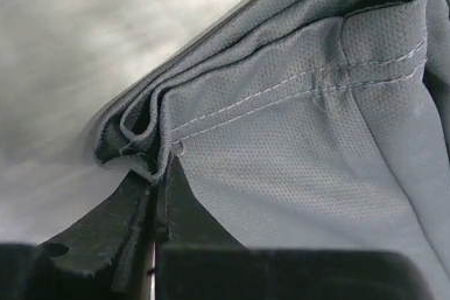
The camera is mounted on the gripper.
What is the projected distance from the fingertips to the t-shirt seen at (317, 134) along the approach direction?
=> 0.013 m
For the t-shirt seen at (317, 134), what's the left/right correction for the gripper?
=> 0.054 m right
